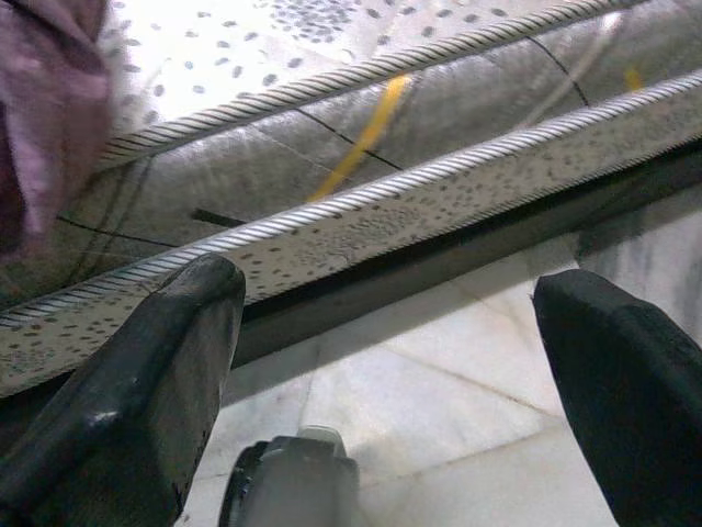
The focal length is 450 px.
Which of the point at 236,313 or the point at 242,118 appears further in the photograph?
the point at 242,118

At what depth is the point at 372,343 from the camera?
606 mm

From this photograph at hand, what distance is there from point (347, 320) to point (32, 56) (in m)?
0.457

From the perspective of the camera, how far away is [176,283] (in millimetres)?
80

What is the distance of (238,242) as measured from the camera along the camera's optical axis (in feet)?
0.856

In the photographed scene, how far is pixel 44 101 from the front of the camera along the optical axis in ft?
0.534

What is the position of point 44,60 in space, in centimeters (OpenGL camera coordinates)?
(-11.5, 7.4, -16.5)

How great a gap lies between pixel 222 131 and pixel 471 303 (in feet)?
1.611

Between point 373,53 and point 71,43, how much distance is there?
142 millimetres

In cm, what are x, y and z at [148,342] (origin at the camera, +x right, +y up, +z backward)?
(-2.9, -1.2, -6.3)

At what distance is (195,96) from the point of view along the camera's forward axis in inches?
8.74

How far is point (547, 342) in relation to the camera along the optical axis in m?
0.099

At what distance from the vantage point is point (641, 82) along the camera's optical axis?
0.307m

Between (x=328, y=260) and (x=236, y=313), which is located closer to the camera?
(x=236, y=313)

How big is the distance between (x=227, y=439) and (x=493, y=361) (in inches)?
14.27

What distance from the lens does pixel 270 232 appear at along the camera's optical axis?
266 mm

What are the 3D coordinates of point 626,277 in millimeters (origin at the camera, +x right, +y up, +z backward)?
(417, -28, -676)

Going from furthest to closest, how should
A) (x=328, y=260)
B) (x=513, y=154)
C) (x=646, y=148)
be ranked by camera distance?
(x=646, y=148) > (x=328, y=260) > (x=513, y=154)

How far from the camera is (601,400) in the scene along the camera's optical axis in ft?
0.253

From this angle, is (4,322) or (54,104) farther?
(4,322)

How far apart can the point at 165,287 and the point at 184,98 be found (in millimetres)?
172

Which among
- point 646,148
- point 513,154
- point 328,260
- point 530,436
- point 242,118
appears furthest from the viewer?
point 530,436
